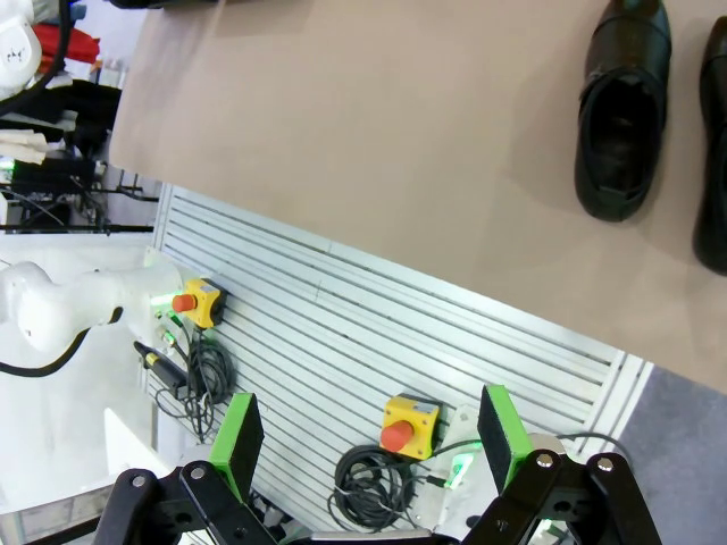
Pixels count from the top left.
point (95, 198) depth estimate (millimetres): 2734
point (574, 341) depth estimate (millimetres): 507
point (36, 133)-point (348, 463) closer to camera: point (348, 463)
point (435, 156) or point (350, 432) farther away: point (350, 432)
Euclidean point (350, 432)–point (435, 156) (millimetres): 489
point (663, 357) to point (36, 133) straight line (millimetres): 2173
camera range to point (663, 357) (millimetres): 340
